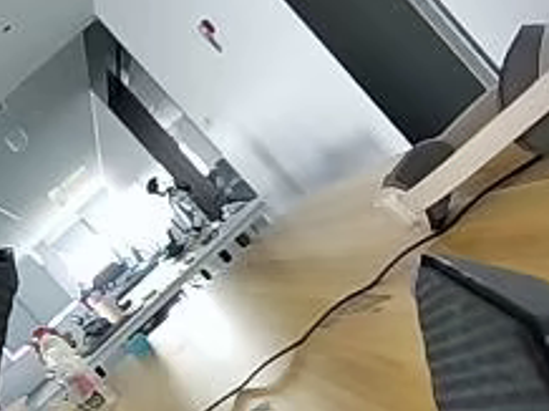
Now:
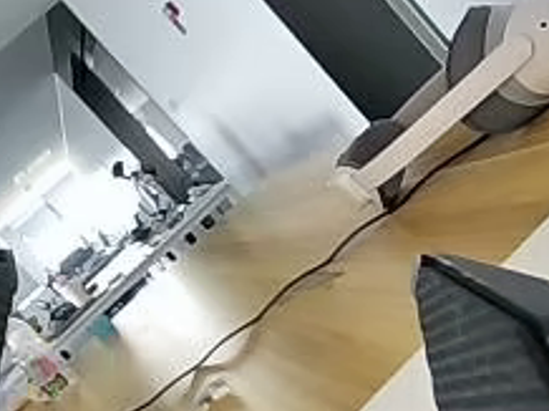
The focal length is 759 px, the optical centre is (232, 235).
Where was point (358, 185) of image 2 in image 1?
[406, 206]
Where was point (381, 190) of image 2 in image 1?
[429, 211]
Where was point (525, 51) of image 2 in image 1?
out of view
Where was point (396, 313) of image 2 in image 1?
hidden
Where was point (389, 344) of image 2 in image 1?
hidden
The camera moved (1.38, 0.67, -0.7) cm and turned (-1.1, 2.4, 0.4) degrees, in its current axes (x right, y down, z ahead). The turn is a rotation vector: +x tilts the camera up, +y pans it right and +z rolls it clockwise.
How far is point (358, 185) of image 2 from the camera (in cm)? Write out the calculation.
Match in image 1: (406, 206)
Lens distortion: small
Without the rotation = (406, 206) rotated by (1.1, -2.4, -0.4) degrees = (373, 191)
Shift in x = 373 - 358 = 15 px
Pixels from centre = 373 - 232 = 141 px
Depth = (focal length · move right - pixels from centre · move ahead) / shift = (759 · 1.38 - 141 · (-0.7)) / 15 = (1047.42 - (-98.7)) / 15 = 1146.12 / 15 = 76.4 cm
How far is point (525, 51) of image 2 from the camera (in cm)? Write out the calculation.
Match in image 1: out of view, so can't triangulate
Estimated depth ≈ 66.6 cm
